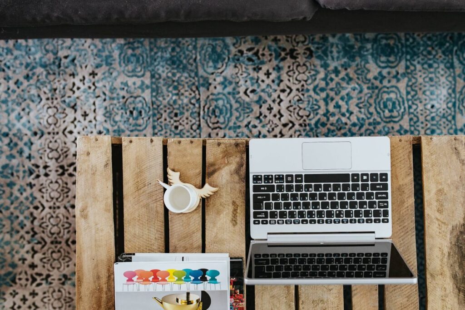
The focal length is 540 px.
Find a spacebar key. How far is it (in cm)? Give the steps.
Location: (327, 178)
Edges: (304, 178), (349, 177)
Span in pixels = √((349 − 304)² + (178 − 177)²) = 45 px
Actual span ≈ 9.2 cm
Depth = focal length × actual span ÷ span in pixels = 540 × 9.2 ÷ 45 = 110.4 cm
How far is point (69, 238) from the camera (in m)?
1.371
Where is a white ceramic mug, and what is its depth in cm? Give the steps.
Location: (180, 198)
Edges: (156, 180), (198, 205)
Span in pixels = √((198 − 156)² + (205 − 180)²) = 49 px
Actual span ≈ 9.7 cm
Depth = focal length × actual span ÷ span in pixels = 540 × 9.7 ÷ 49 = 106.9 cm
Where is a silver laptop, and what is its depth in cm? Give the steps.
Location: (322, 213)
Edges: (256, 139), (385, 283)
Span in pixels = √((385 − 256)² + (283 − 139)²) = 193 px
Actual span ≈ 38.3 cm
Depth = focal length × actual span ÷ span in pixels = 540 × 38.3 ÷ 193 = 107.2 cm
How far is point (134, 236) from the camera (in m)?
1.109
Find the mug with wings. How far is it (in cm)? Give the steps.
Location: (191, 187)
Edges: (156, 179), (209, 196)
Span in pixels = √((209 − 156)² + (196 − 179)²) = 56 px
Actual span ≈ 11.1 cm
Depth = focal length × actual span ÷ span in pixels = 540 × 11.1 ÷ 56 = 107.0 cm
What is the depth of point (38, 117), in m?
1.388
